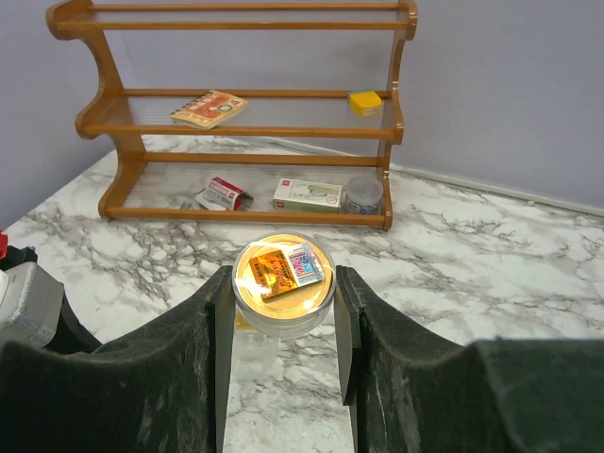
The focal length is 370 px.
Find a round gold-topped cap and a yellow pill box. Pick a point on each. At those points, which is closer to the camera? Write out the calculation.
Round gold-topped cap: at (298, 302), depth ≈ 13.3 cm
Yellow pill box: at (365, 103), depth ≈ 57.2 cm
Compare the depths: 13.3 < 57.2
Answer: round gold-topped cap
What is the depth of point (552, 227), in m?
0.614
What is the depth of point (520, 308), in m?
0.506
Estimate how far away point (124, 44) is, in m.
0.812
